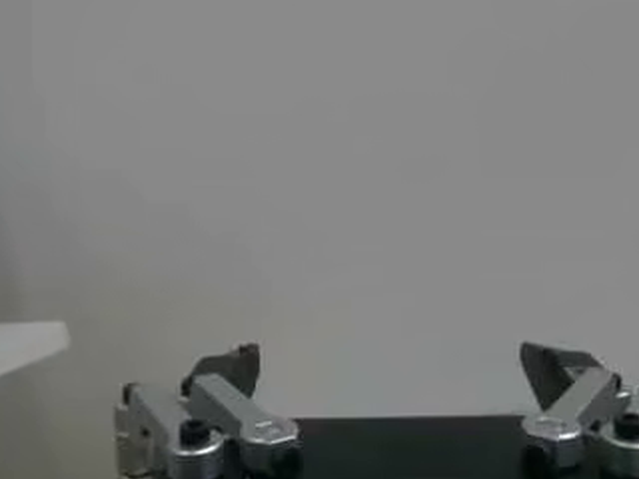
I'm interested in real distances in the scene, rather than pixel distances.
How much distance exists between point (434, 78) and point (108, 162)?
0.350 metres

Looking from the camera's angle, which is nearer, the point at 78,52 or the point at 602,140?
the point at 602,140

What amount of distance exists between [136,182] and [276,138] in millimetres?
158

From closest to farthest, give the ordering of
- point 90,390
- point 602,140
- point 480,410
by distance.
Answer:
point 602,140, point 480,410, point 90,390

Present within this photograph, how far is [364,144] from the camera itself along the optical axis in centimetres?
66.0

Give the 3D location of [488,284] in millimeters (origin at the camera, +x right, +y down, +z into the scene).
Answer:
(171, 45, 663)

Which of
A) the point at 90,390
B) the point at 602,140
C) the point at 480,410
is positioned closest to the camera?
the point at 602,140

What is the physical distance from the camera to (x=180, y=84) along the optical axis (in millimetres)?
680

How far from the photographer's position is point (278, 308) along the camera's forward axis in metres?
0.701

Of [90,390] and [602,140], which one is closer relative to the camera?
[602,140]

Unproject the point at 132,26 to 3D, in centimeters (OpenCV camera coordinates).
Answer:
(-19.2, -21.9, 67.9)

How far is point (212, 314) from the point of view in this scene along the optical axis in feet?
2.338

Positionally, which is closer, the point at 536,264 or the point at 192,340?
the point at 536,264

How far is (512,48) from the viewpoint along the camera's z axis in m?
0.625

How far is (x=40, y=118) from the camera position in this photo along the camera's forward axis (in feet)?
2.326

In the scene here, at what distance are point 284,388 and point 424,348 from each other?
0.156m

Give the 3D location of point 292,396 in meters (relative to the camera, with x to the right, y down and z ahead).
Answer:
(-0.028, 0.166, 0.714)

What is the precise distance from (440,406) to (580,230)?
23.1cm

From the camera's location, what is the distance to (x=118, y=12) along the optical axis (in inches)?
26.74

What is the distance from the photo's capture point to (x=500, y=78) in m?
0.631

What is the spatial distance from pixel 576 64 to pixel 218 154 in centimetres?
36.8

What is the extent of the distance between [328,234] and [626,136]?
0.309 meters

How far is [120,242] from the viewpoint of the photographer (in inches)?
28.18
